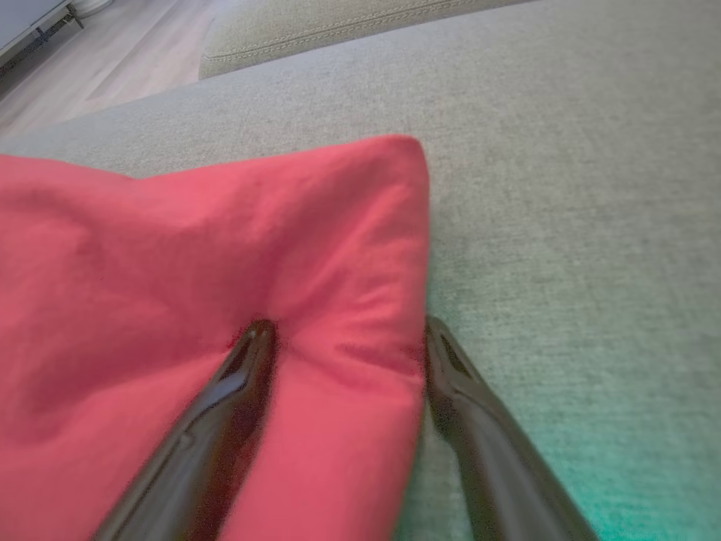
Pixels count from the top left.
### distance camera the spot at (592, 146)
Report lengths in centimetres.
11.6 cm.

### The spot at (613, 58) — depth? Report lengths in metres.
0.144 m.

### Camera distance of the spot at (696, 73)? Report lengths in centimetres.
12.9 cm.

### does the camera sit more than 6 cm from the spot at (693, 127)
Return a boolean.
True

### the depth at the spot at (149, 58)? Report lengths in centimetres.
147.7 cm.

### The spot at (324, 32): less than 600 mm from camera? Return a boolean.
True

